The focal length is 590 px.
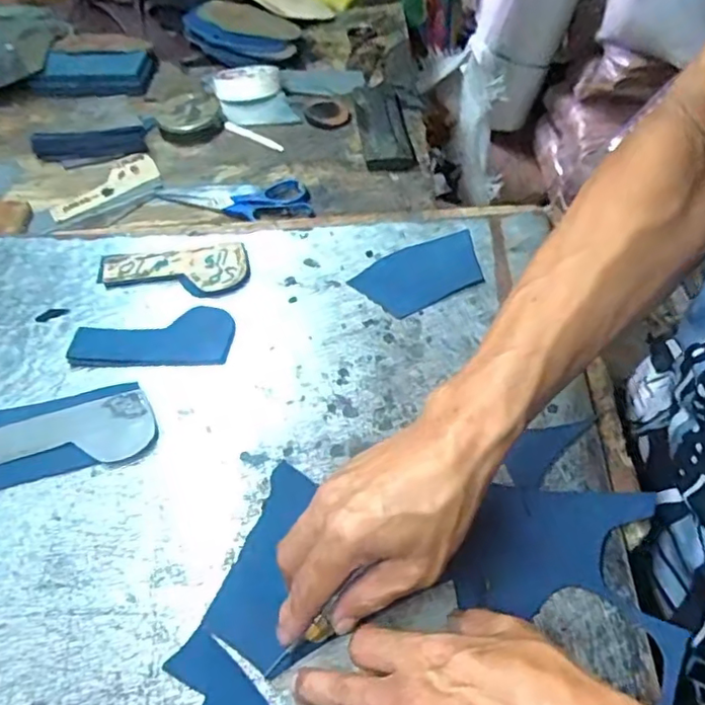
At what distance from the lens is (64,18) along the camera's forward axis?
88.7 cm

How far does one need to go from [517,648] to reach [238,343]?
1.026 feet

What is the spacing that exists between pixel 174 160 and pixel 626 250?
544 millimetres

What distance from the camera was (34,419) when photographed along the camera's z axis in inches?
17.87

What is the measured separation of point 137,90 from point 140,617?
0.688 meters

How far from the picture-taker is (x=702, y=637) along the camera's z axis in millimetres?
403

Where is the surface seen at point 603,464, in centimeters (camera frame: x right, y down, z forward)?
(17.4, 7.8, 41.1)

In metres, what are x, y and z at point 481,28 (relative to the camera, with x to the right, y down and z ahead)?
(0.435, -1.090, 1.998)

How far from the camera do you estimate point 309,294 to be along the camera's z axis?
0.519 m

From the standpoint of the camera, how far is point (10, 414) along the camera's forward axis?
0.459 meters

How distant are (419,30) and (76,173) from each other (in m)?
0.649

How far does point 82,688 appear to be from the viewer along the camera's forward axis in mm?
346

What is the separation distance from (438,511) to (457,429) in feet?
0.141

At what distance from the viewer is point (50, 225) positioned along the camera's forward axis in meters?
0.626

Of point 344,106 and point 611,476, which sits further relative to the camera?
point 344,106

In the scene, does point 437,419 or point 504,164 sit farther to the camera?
point 504,164

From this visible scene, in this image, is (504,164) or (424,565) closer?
(424,565)

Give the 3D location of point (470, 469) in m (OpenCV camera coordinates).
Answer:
(0.060, 0.060, 0.303)

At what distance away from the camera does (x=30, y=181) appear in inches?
26.69

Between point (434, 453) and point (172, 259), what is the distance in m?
0.343

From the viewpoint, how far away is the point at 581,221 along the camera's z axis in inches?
13.35

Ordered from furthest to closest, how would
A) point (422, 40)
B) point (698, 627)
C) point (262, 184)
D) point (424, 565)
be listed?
1. point (422, 40)
2. point (262, 184)
3. point (698, 627)
4. point (424, 565)

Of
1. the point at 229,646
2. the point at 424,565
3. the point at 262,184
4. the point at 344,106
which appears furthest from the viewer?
the point at 344,106
